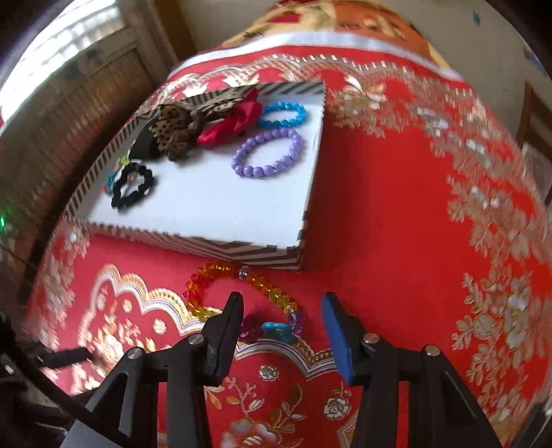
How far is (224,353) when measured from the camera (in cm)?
7.5

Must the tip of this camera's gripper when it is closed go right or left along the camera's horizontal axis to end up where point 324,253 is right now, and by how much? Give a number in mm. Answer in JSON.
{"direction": "right", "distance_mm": 30}

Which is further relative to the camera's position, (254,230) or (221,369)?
(254,230)

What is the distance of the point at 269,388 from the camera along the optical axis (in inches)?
4.26

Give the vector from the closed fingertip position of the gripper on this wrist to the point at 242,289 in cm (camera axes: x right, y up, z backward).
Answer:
(-2.5, 0.7, -1.0)

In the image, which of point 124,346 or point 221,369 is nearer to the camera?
point 221,369

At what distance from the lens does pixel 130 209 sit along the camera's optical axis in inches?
7.86

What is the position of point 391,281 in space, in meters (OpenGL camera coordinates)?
(0.075, -0.024, -0.124)

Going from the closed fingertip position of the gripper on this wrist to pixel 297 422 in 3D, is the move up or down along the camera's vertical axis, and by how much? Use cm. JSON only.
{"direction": "down", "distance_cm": 7.2}

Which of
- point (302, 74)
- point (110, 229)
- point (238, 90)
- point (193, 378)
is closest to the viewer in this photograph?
point (193, 378)

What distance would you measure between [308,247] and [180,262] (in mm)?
100

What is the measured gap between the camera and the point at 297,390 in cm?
10.5

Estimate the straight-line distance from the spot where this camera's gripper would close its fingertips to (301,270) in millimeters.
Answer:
26

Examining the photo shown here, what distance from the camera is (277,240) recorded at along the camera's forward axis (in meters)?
0.150

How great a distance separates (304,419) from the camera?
0.314 feet

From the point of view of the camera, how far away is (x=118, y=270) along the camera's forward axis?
0.167 metres

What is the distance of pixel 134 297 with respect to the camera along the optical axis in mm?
151

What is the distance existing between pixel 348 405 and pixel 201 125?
30.0 cm

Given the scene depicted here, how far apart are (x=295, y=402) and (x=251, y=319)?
0.060 metres

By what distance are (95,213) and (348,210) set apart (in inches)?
12.54

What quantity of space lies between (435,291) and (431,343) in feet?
0.117

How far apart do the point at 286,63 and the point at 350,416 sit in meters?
0.458

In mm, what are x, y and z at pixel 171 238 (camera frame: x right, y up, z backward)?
(-68, 4, -126)

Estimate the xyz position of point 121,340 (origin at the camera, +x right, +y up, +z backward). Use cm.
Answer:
(-13.7, -8.4, -13.5)

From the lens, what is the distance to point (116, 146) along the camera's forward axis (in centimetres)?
25.2

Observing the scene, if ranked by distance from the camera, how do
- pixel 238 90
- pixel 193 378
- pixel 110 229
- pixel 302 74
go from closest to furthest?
1. pixel 193 378
2. pixel 110 229
3. pixel 238 90
4. pixel 302 74
